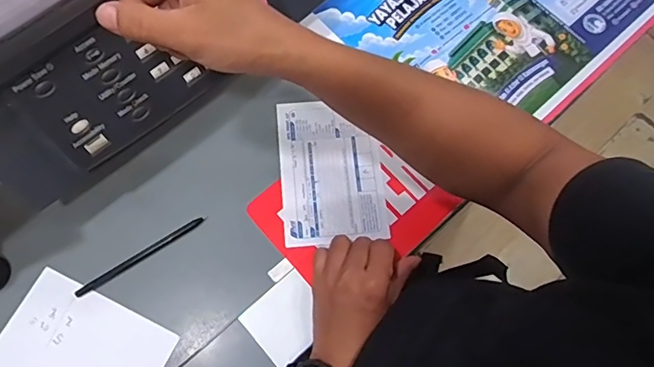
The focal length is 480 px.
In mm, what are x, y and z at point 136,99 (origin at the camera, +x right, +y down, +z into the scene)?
(-169, -74, 426)

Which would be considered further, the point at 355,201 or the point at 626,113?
the point at 626,113

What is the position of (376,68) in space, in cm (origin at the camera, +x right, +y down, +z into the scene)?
(3.6, -8.4, 35.1)

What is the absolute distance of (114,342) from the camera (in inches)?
17.79

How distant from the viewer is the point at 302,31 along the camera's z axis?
13.33 inches

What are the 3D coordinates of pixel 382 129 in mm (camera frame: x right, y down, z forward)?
(45, -44, 387)

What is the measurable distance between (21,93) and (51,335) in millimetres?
227

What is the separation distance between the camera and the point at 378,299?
0.42m

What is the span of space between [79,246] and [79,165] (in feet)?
0.33

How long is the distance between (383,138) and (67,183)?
28.6 centimetres

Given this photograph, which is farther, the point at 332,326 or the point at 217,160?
the point at 217,160

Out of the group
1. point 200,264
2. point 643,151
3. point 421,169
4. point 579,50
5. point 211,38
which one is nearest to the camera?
point 211,38

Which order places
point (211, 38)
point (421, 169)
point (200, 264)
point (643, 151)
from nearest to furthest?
point (211, 38) < point (421, 169) < point (200, 264) < point (643, 151)

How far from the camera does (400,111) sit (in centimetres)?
36.6

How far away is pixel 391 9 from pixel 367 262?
0.32 metres

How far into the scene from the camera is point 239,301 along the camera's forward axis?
47.0 centimetres

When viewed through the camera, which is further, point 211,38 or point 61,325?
point 61,325

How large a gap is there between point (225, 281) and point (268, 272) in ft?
0.14

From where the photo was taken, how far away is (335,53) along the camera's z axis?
13.45 inches

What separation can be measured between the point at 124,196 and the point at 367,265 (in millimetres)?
263

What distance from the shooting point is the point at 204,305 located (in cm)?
46.7

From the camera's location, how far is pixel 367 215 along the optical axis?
1.636 ft

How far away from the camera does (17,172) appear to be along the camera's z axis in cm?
40.6
